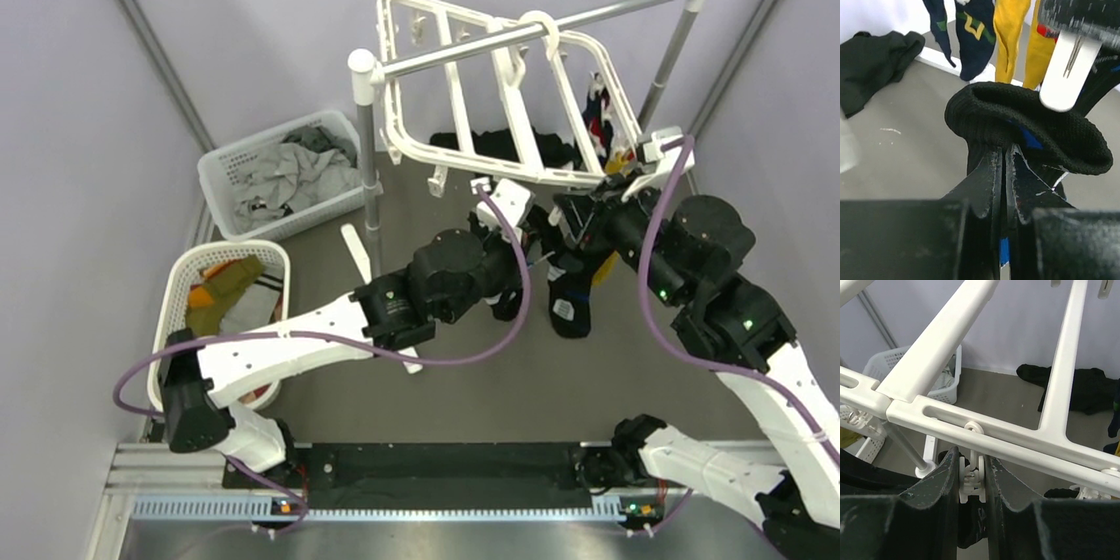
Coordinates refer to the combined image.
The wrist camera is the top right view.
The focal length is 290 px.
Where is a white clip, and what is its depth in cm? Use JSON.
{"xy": [1066, 76], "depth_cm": 10.7}
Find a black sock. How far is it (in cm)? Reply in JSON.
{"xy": [1058, 139], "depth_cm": 13.3}
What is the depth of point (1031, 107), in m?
0.127
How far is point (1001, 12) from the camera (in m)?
0.296
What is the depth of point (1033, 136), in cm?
12.9
